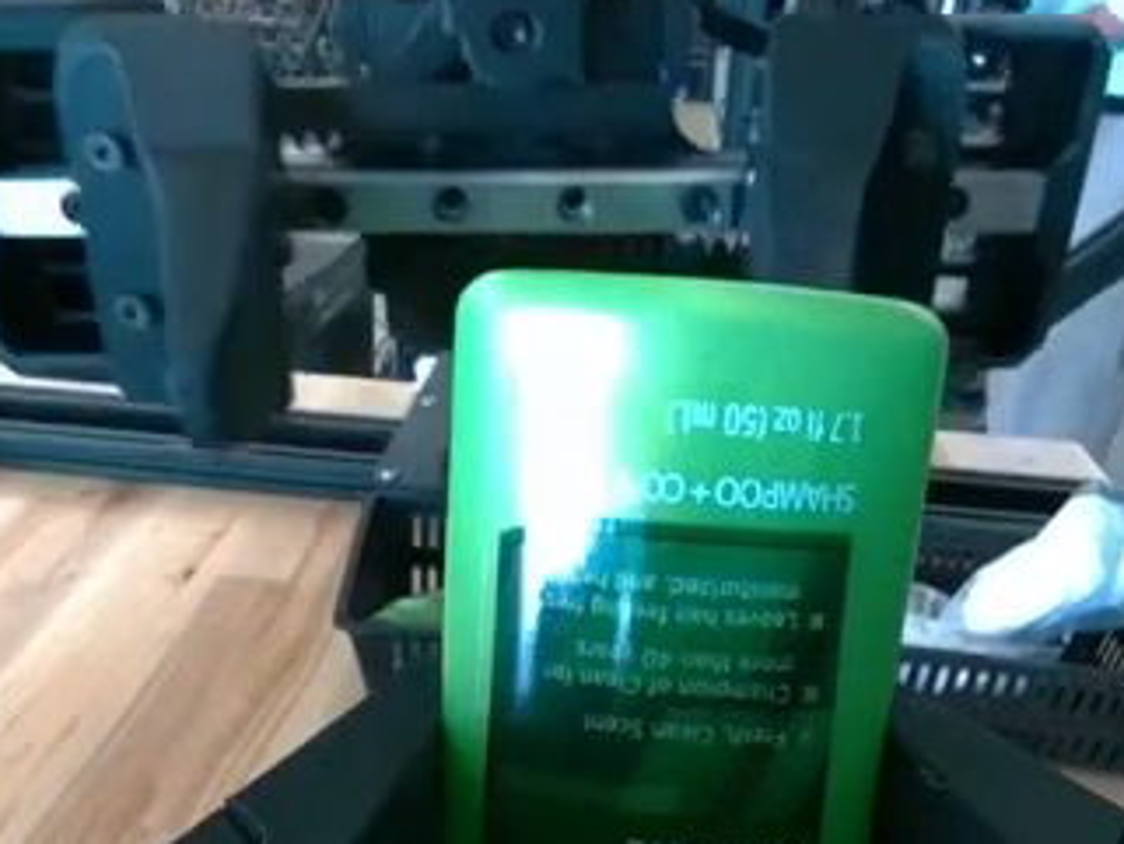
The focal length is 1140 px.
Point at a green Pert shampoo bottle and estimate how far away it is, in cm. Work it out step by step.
Position in the image: (688, 709)
Endpoints: (441, 712), (884, 741)
Size in pixels = sqrt((884 - 441)**2 + (741 - 712)**2) = 444 px
Real size ~ 3.5 cm
Distance from the camera = focal length * real size / size in pixels = 1140 * 3.5 / 444 = 9.0 cm
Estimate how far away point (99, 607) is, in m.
0.501
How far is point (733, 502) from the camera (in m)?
0.086
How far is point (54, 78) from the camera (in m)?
0.174
